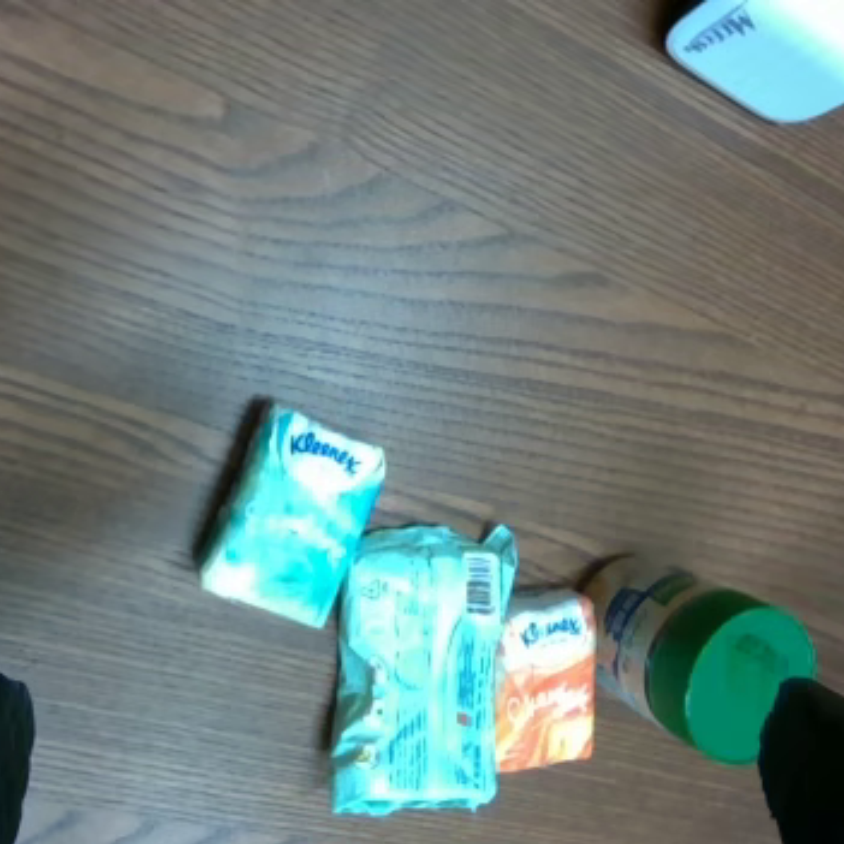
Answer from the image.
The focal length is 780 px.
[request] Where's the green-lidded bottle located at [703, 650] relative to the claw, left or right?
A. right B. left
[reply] A
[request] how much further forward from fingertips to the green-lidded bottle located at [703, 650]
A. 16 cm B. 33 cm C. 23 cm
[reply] A
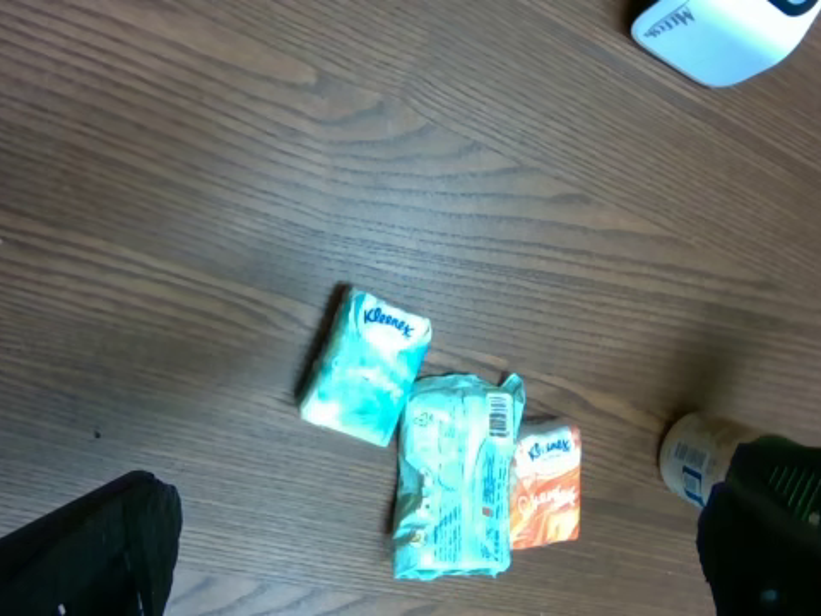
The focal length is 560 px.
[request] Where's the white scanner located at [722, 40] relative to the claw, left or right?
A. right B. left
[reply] A
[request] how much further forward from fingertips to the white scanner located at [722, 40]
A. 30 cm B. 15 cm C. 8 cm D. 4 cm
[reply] A
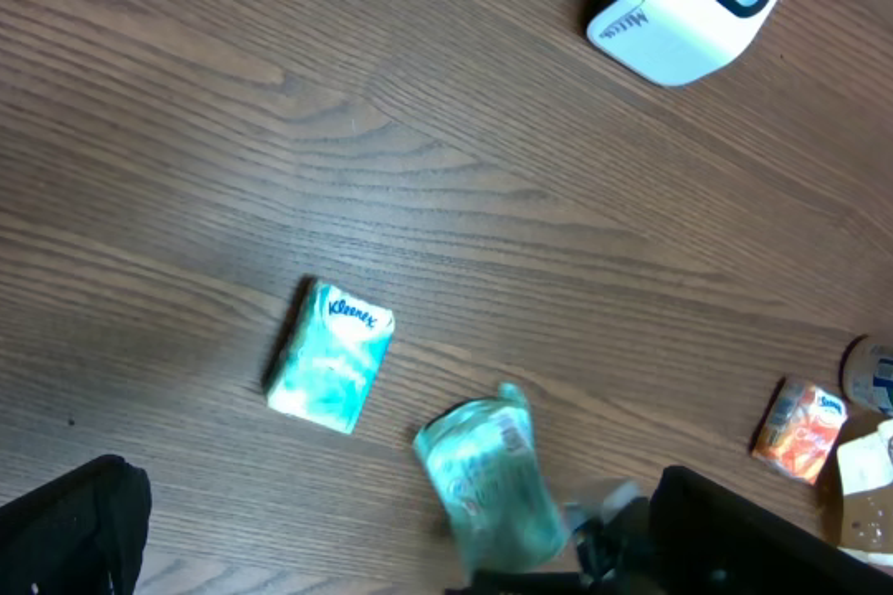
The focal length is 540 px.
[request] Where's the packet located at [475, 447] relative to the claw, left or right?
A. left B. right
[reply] B
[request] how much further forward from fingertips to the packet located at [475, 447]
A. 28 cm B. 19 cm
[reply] B
